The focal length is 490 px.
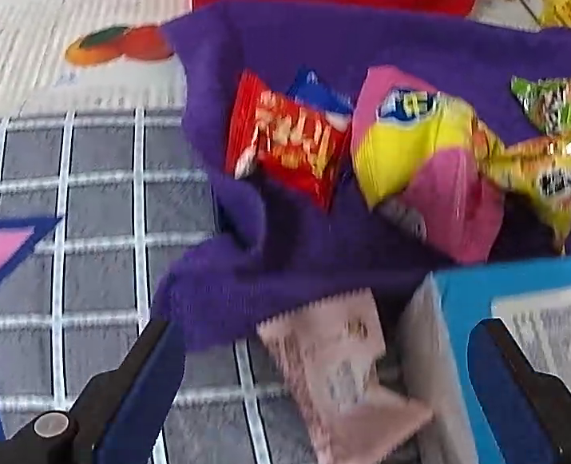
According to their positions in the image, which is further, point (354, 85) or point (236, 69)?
point (354, 85)

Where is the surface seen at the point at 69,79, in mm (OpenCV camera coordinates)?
(-144, -98, 291)

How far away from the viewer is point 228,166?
0.224 metres

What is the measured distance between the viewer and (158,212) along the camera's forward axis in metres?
0.244

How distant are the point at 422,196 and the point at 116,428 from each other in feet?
0.610

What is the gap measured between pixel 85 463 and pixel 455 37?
1.129ft

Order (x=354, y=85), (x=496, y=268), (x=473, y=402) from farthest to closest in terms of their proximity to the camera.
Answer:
1. (x=354, y=85)
2. (x=496, y=268)
3. (x=473, y=402)

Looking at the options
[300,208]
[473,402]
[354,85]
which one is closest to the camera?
[473,402]

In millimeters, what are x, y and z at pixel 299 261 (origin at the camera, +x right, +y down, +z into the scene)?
(6, 14, 236)

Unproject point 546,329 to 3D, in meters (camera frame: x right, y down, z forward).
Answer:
(0.100, 0.040, 0.169)

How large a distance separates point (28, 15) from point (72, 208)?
201 millimetres

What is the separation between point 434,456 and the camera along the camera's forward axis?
0.587 ft

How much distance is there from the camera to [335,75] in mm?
305

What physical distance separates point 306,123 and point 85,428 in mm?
187

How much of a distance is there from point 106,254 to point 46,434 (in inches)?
6.46

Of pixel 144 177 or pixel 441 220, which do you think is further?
pixel 144 177

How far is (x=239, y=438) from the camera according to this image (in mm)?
193

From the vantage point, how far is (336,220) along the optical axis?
0.820ft

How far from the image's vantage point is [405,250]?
0.244 m

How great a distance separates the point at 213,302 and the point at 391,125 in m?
0.118

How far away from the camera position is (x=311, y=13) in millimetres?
300

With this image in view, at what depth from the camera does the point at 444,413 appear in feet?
0.559
